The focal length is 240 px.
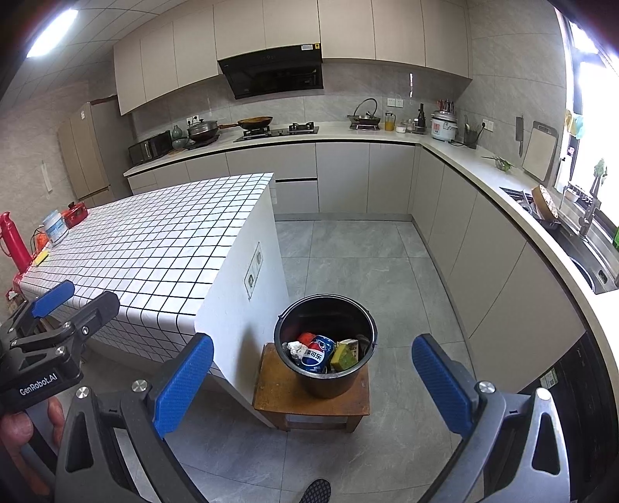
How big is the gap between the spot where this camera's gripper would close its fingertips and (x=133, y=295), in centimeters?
45.3

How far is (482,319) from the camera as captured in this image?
37.79 inches

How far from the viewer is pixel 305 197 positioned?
207.4 centimetres

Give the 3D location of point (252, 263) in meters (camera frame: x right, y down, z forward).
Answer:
(-0.179, -0.011, 0.705)

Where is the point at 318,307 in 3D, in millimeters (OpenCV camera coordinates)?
(20, 111, 645)

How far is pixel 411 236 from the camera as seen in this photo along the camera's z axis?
1975 mm

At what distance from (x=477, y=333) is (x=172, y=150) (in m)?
3.143

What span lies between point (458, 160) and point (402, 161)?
662mm

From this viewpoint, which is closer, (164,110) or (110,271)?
(110,271)

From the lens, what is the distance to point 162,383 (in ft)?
0.231

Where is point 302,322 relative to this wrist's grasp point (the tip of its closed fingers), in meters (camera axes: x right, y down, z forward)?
(-0.026, 0.118, 0.524)

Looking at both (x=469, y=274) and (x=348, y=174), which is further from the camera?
(x=348, y=174)

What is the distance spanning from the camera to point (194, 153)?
71.30 inches

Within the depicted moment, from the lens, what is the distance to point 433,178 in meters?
1.487

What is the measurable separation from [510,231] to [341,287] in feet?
3.599

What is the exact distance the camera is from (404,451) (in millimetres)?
774

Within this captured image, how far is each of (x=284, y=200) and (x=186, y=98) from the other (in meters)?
1.679

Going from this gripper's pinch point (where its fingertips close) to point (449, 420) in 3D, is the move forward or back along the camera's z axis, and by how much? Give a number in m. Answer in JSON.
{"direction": "back", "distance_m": 0.061}

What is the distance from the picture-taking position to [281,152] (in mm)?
1787

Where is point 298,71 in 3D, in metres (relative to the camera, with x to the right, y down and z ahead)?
(-0.121, -1.740, 1.587)

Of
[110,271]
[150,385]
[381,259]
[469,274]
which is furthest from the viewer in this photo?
[381,259]

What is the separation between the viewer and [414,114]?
6.178ft

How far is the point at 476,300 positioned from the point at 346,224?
1377mm

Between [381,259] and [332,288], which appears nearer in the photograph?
[332,288]

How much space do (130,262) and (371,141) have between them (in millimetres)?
1826

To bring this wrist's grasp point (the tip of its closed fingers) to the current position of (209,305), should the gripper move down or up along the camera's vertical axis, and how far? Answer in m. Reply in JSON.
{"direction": "down", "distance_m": 0.034}

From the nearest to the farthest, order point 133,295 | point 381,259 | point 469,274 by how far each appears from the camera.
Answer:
point 133,295, point 469,274, point 381,259
